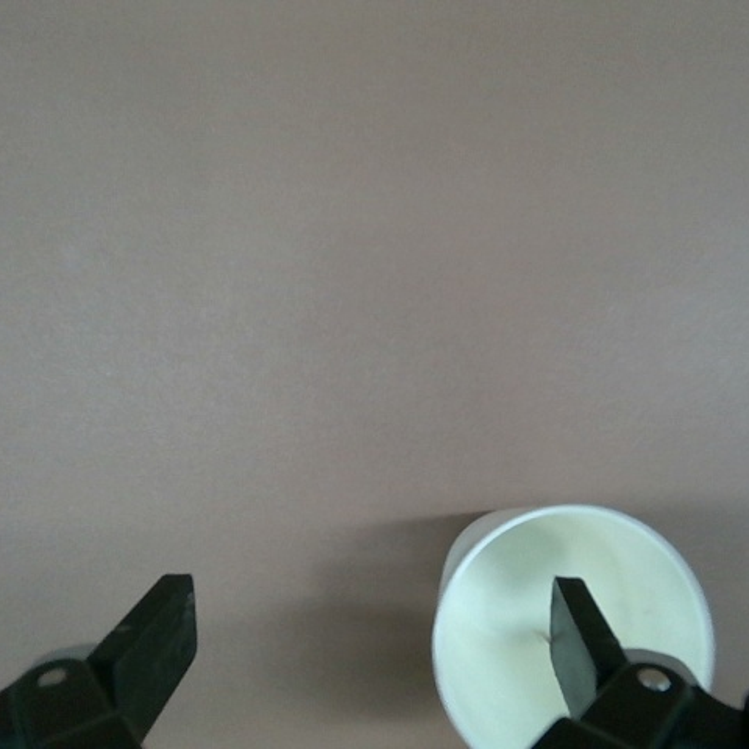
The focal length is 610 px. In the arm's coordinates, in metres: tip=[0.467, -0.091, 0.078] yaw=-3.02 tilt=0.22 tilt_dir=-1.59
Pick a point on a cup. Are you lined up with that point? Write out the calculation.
Cup: pixel (507, 656)
Going straight down, the gripper lands at: (380, 559)
Offset right in the picture ≈ 0.050 m
Offset up in the picture ≈ -0.038 m
Picture right, in the arm's axes = (cos(yaw), sin(yaw)) = (cos(-3.02), sin(-3.02)) = (-0.993, -0.121)
Picture up, in the arm's axes = (-sin(yaw), cos(yaw)) = (0.121, -0.993)
Move = offset right × picture right + offset up × picture up = 0.050 × (-0.993, -0.121) + (-0.038) × (0.121, -0.993) = (-0.054, 0.032) m
New position = tip + move = (0.467, -0.091) + (-0.054, 0.032) = (0.413, -0.059) m
Distance to move = √((-0.054)² + 0.032²) = 0.063 m
Lined up (within 0.02 m)? 0.063 ≥ 0.02, so no
